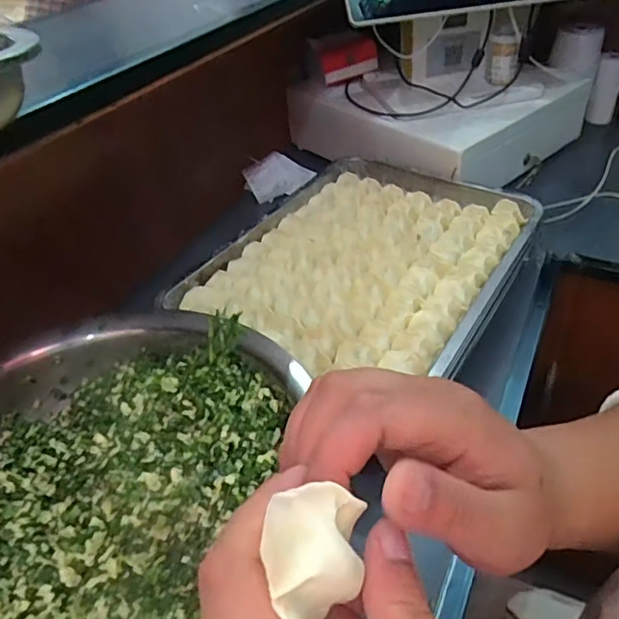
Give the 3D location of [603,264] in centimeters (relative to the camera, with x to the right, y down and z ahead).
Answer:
(36.6, -5.6, 65.9)

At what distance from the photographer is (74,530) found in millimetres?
410

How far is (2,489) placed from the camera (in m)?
0.409

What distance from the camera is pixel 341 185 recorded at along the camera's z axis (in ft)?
2.369

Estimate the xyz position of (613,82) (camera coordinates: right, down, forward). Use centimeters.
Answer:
(52.5, -39.1, 89.2)

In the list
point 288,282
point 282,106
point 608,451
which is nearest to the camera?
point 608,451

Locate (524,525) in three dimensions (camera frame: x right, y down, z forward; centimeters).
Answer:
(7.5, 7.4, 19.2)

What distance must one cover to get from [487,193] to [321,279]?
9.80 inches

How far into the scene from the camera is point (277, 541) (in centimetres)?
16.5

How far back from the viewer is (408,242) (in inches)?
24.64

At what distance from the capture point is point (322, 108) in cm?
87.8

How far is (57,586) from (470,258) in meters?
0.457

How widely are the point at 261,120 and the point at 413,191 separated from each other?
35.1 cm

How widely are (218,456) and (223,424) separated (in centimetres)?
2.4

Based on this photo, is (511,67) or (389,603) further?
(511,67)

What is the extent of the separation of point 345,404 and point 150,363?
0.355m

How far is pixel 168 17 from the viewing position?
572mm

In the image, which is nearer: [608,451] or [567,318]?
[608,451]

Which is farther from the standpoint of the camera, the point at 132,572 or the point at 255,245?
the point at 255,245

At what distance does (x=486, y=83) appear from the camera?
0.783 meters

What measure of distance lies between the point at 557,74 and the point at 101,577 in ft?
2.777

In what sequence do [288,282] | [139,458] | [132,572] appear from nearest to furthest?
[132,572], [139,458], [288,282]

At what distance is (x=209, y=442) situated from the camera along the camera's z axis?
42.9 centimetres
